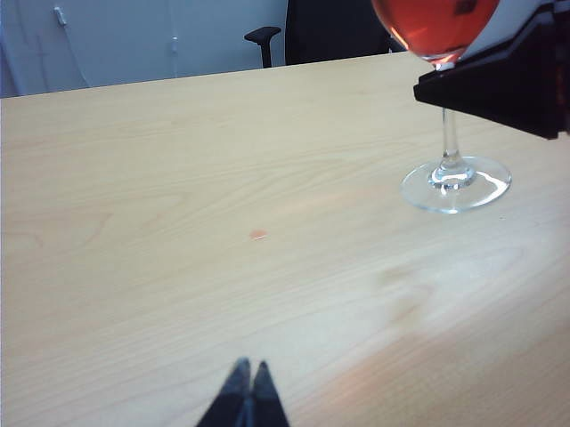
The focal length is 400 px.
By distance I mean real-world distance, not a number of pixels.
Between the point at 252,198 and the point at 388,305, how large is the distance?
0.175 metres

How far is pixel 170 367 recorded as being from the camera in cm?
24.3

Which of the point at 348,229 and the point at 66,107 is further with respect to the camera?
the point at 66,107

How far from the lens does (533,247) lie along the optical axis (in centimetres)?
34.8

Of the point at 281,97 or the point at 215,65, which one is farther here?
the point at 215,65

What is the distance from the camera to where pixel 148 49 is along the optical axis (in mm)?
1741

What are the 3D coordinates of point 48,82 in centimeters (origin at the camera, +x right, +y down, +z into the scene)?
(-98.1, -53.3, 163.2)

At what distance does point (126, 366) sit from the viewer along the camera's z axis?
243 millimetres

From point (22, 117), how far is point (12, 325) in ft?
1.288

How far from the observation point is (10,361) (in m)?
0.243

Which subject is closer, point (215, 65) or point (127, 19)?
point (127, 19)

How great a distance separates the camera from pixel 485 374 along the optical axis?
24.5cm

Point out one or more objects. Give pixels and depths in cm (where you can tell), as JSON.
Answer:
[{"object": "goblet", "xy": [454, 183]}, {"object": "table", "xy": [178, 178], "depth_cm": 42.7}]

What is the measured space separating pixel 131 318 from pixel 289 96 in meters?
0.474

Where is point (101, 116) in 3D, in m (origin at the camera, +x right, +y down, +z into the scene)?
(-0.262, -0.135, 0.559)

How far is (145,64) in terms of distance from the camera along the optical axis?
1766 millimetres

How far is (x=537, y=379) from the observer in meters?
0.242

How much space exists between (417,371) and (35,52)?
1839 mm
